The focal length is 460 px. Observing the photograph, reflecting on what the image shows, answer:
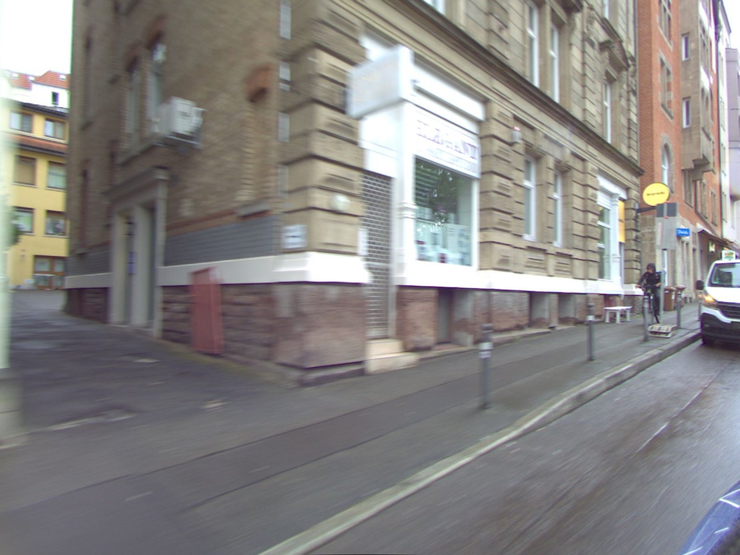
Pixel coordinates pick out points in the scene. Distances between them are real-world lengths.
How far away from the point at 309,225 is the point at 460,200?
4.55 meters

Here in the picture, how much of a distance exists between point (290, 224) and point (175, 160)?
4.07 meters

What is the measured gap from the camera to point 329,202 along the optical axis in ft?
19.2

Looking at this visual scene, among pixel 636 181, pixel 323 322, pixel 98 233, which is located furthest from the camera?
pixel 636 181

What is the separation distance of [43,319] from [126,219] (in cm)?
379

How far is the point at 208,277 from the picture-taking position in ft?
23.8

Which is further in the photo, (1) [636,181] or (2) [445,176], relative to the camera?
(1) [636,181]

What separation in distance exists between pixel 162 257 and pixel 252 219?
3.23 meters

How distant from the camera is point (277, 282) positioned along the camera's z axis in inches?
244

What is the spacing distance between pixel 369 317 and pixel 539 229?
5985 millimetres

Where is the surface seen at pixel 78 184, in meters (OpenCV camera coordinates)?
(-8.65, -2.65, 13.50)

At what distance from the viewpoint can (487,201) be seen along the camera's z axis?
891cm

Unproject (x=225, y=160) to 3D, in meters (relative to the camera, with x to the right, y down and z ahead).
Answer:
(-2.32, -1.81, 7.32)

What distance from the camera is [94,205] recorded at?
12.2 m

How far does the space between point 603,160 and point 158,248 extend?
1222 centimetres

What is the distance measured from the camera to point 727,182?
33.5 metres

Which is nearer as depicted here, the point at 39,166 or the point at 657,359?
the point at 657,359

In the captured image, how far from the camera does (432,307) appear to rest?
7.45 metres

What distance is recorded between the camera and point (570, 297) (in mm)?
12147

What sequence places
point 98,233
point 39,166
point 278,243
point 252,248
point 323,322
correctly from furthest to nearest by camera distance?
point 39,166 > point 98,233 > point 252,248 > point 278,243 > point 323,322

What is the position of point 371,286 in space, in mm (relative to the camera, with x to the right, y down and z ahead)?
(21, 150, 7644)

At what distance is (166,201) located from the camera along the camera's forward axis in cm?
888

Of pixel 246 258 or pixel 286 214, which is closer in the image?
pixel 286 214
